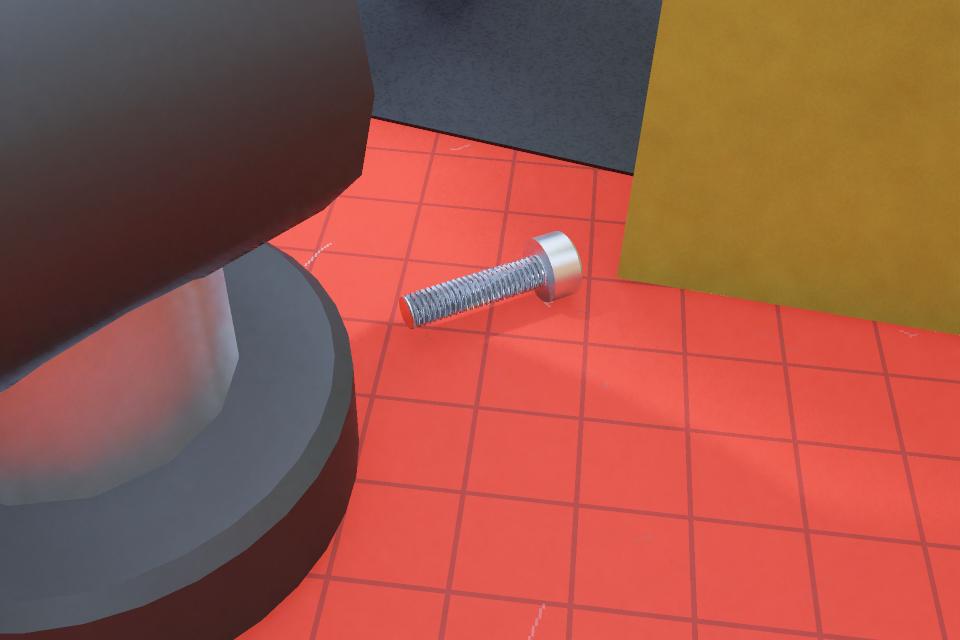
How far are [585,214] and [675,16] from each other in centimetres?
9.3

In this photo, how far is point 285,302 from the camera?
0.251 m

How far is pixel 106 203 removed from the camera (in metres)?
0.158

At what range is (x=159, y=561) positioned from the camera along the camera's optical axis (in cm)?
19.9

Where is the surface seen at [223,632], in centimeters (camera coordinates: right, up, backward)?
(-5.3, -6.5, -21.8)

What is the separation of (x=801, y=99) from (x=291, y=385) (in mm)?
142

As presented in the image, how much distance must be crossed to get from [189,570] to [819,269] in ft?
0.614

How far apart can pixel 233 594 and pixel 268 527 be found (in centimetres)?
1.6

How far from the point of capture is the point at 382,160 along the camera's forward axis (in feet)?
1.155

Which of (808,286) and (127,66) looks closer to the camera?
(127,66)

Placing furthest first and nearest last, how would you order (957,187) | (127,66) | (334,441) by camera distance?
(957,187) → (334,441) → (127,66)

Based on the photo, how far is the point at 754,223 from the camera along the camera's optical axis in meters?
0.288

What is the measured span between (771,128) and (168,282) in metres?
0.159

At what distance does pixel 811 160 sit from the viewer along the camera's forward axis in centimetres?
27.1

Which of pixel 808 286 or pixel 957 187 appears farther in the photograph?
pixel 808 286

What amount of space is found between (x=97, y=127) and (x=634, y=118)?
250mm

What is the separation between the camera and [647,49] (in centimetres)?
40.7

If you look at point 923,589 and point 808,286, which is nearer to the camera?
point 923,589

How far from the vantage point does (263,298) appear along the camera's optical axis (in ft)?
0.826

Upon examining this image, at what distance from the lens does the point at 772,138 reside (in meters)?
0.269

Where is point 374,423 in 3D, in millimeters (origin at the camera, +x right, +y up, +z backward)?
(-27, -27, -271)

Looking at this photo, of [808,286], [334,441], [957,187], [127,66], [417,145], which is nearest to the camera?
[127,66]

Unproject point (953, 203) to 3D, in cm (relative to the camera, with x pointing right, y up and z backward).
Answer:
(12.2, 3.0, -27.0)
